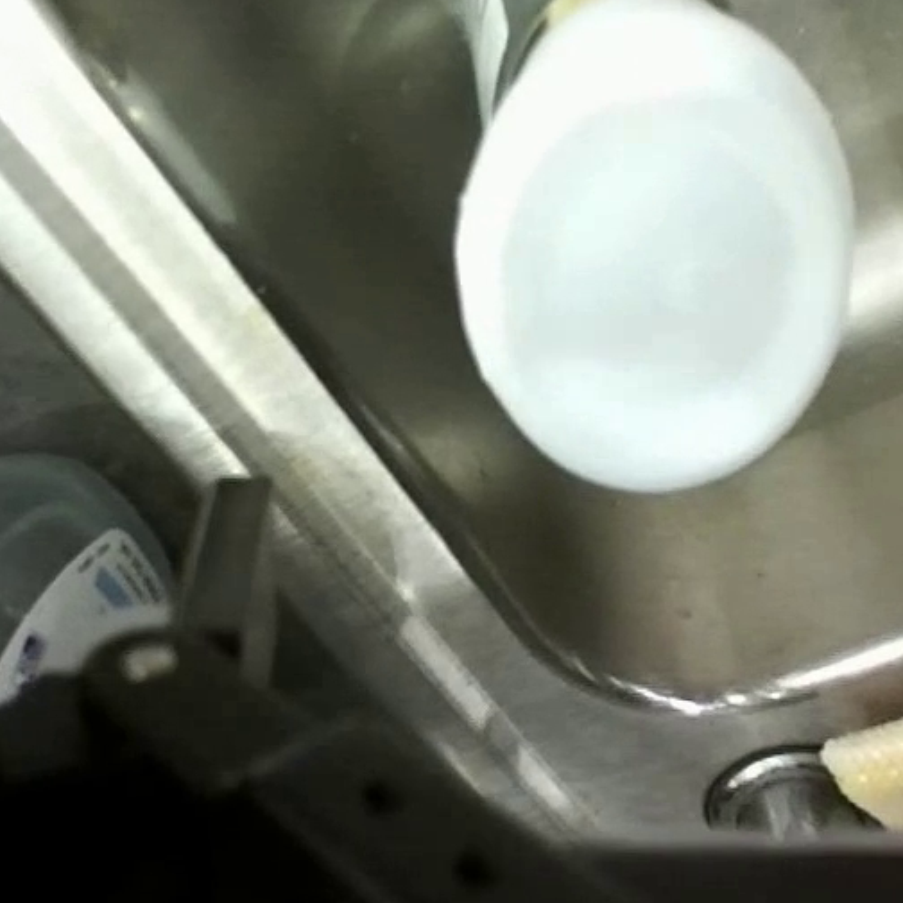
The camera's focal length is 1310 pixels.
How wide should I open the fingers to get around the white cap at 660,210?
About 5.3 centimeters

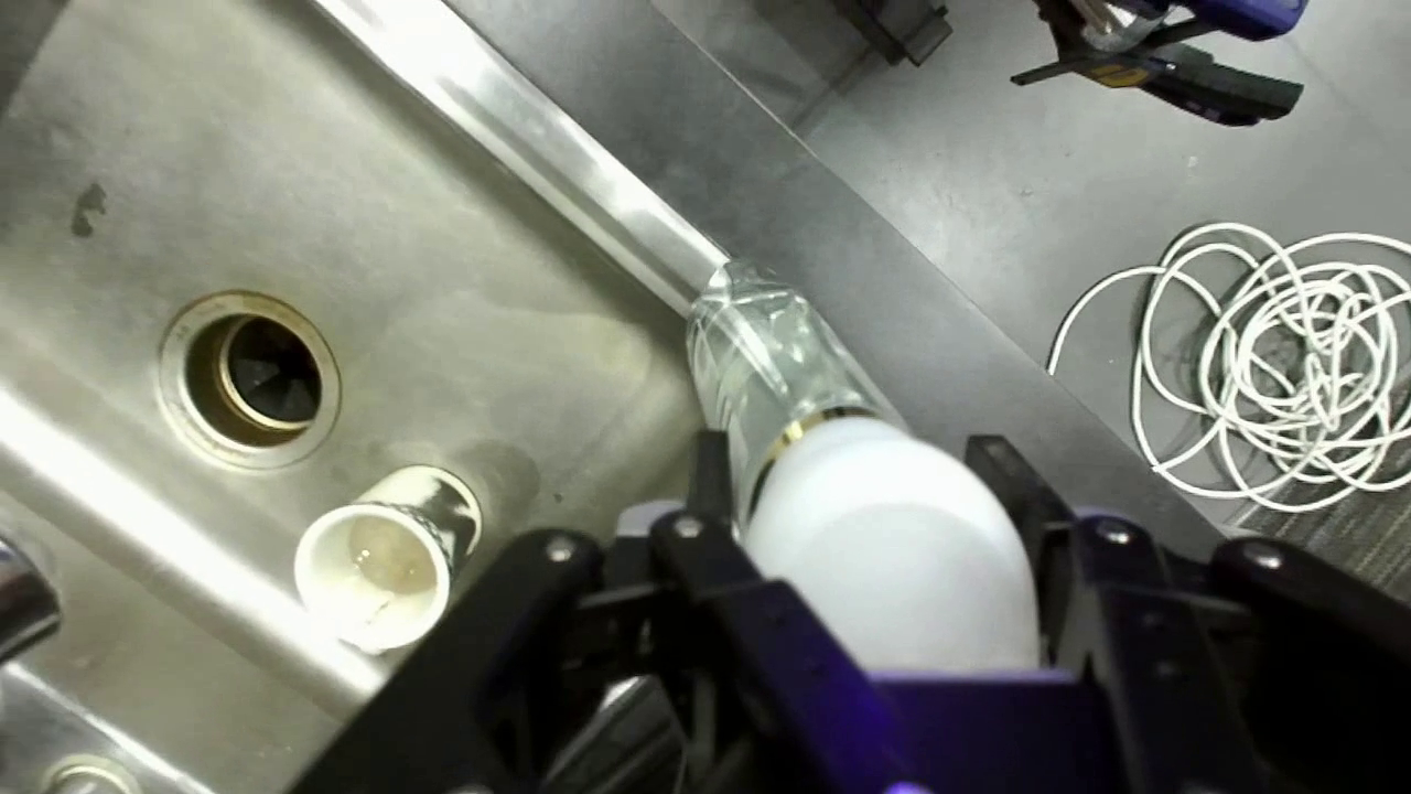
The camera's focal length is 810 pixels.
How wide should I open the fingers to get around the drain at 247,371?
About 11.4 centimeters

